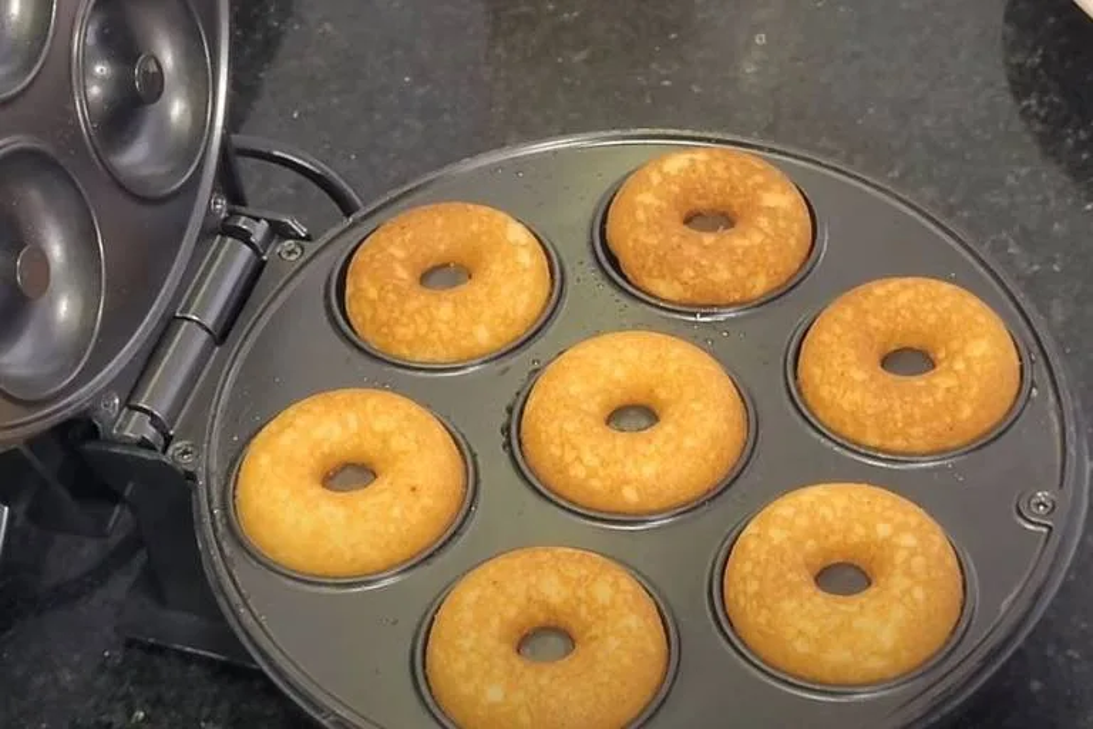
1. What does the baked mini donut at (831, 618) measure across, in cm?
About 5.2 cm across.
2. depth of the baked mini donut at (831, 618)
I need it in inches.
Roughly 18.2 in from the viewpoint.
